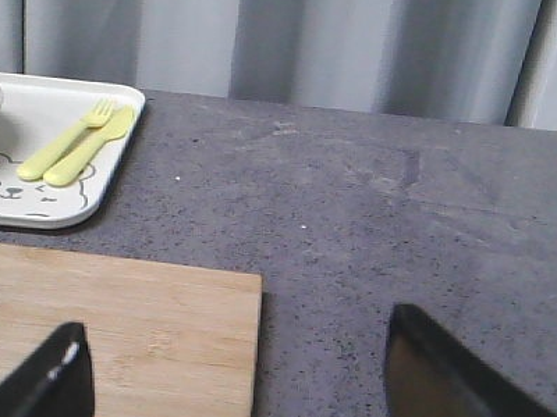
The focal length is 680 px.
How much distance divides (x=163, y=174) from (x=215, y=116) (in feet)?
0.455

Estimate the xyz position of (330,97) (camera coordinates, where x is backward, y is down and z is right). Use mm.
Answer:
(-759, -123, 58)

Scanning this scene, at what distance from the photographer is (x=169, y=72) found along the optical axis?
2.484 feet

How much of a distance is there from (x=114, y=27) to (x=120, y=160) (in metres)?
0.232

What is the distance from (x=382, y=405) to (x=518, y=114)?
1.579 ft

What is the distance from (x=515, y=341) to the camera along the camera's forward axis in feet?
1.436

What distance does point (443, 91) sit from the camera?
76.5 centimetres

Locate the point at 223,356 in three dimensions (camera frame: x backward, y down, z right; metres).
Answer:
(-0.370, 0.079, -0.030)

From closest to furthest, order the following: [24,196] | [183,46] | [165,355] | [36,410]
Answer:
[36,410] → [165,355] → [24,196] → [183,46]

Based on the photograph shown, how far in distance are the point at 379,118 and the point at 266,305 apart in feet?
1.137

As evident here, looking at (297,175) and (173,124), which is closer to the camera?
(297,175)

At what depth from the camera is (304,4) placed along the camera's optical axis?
2.348ft

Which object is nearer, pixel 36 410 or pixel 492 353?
pixel 36 410

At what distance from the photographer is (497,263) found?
512mm

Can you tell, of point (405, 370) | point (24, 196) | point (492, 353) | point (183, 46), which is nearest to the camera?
point (405, 370)

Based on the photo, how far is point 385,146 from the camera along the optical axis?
2.188 ft

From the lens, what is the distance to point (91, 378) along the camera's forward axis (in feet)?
0.345

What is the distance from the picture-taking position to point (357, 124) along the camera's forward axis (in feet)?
2.323

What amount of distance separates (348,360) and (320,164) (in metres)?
0.249

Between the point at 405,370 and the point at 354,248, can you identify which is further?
the point at 354,248

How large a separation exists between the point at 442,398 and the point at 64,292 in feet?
1.120

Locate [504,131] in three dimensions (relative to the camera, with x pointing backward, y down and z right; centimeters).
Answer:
(-72.9, -8.1, 23.4)

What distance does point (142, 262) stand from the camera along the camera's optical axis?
0.431 meters
